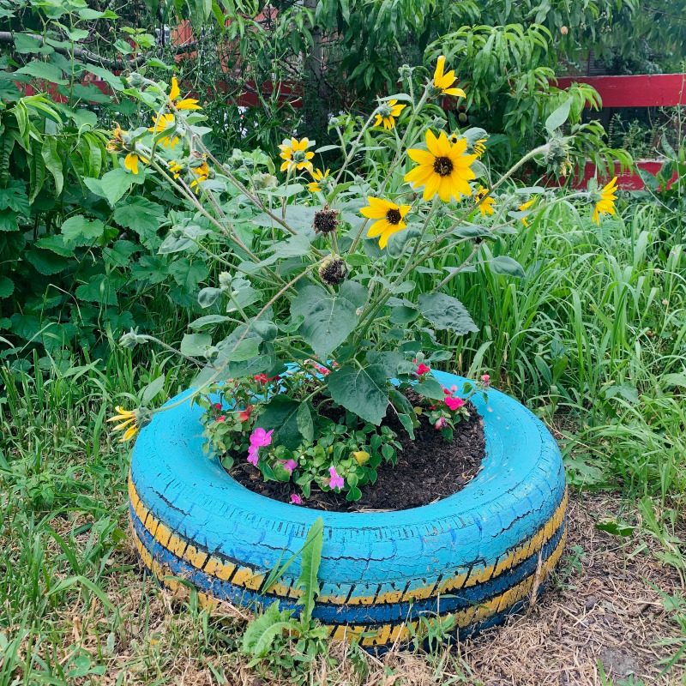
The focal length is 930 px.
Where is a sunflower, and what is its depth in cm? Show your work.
Position in the image: (442, 168)
Endpoints: (415, 148), (468, 195)
Span in pixels = sqrt((468 - 415)^2 + (195 - 148)^2) = 71 px
True span ≈ 9.4 cm
Distance = focal length * true span / span in pixels = 930 * 9.4 / 71 = 123.1 cm
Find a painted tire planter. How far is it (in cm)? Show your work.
Position in the image: (358, 547)
Endpoints: (132, 523), (564, 537)
Span in pixels = sqrt((564 - 132)^2 + (537 - 523)^2) = 432 px
True span ≈ 63.3 cm
Distance = focal length * true span / span in pixels = 930 * 63.3 / 432 = 136.3 cm
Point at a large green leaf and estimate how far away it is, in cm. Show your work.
Position in the image: (310, 568)
Endpoints: (303, 622), (317, 517)
Span in pixels = sqrt((317 - 303)^2 + (622 - 517)^2) = 106 px
True span ≈ 14.8 cm
Distance = focal length * true span / span in pixels = 930 * 14.8 / 106 = 129.8 cm
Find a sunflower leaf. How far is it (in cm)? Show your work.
Position in the image: (446, 313)
Endpoints: (419, 297), (478, 330)
Span in pixels = sqrt((478 - 419)^2 + (330 - 297)^2) = 68 px
True span ≈ 10.5 cm
Distance = focal length * true span / span in pixels = 930 * 10.5 / 68 = 143.6 cm
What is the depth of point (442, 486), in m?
1.509
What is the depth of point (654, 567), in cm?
163.2
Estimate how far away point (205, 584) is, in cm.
136.2
